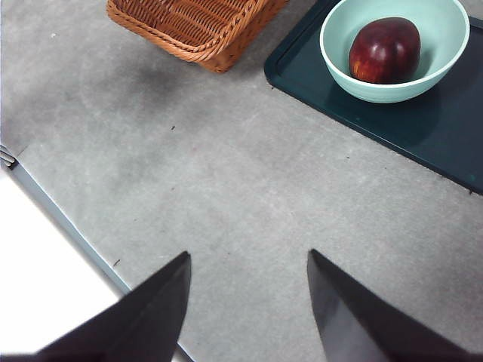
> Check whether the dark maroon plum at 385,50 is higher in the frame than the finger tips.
Yes.
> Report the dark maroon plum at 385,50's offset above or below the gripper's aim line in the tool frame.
6.9 centimeters up.
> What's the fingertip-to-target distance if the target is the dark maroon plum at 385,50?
25.2 centimeters.
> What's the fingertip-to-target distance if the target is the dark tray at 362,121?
24.9 centimeters.
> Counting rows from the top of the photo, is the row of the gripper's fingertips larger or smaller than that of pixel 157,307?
Smaller.
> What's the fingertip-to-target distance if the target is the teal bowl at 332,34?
27.8 centimeters.
